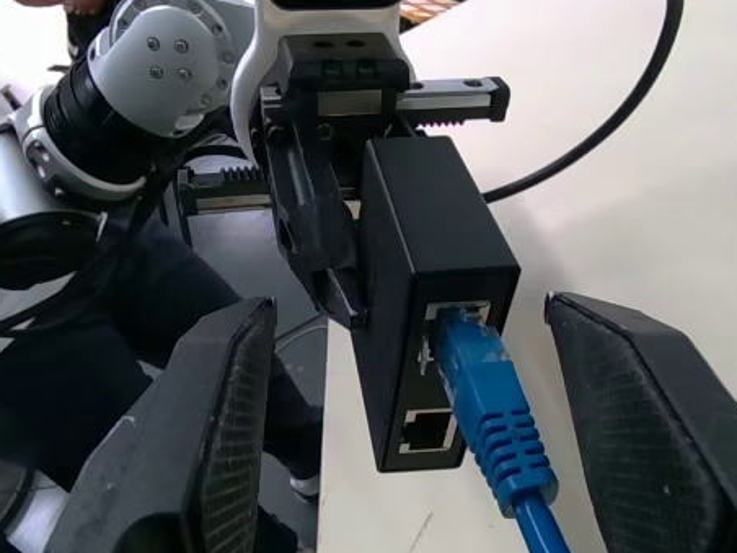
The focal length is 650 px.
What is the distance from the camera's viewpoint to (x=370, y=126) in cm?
18.5

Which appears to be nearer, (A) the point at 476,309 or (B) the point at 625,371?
(B) the point at 625,371

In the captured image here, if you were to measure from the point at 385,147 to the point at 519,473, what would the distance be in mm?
81

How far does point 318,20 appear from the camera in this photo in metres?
0.182

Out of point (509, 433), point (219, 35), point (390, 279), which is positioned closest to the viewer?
point (509, 433)

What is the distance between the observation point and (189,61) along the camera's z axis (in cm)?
26.4

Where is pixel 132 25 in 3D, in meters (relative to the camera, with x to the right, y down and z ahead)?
(-0.095, -0.102, 0.254)

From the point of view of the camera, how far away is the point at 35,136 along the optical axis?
0.279 m

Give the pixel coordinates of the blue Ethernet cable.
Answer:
(493, 418)

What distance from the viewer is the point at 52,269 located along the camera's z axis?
0.307m

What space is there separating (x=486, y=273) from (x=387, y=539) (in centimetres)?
15.5

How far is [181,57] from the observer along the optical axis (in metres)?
0.263

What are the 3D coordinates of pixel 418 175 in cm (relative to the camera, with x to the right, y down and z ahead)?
(1.1, -2.2, 13.9)

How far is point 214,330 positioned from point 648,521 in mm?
57

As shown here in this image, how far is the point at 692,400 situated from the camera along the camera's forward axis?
69 mm

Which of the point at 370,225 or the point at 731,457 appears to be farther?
the point at 370,225

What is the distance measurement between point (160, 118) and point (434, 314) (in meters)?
0.204

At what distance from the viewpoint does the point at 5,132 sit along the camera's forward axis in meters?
0.291
